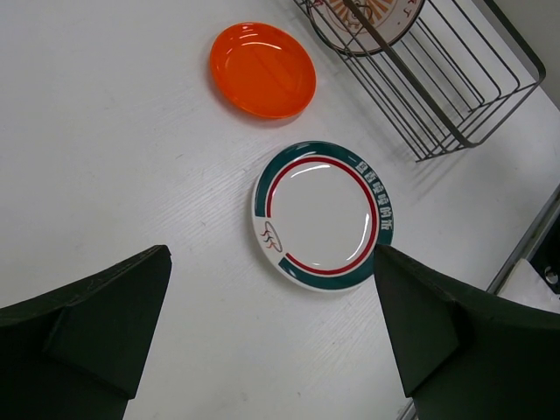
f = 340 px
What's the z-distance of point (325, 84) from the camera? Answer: About 51.7cm.
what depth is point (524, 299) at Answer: Close to 53.5cm.
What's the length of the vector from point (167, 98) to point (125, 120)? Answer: It comes to 5.9cm.
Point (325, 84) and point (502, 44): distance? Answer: About 45.6cm, straight-line.
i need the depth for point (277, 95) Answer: Maybe 47.6cm.
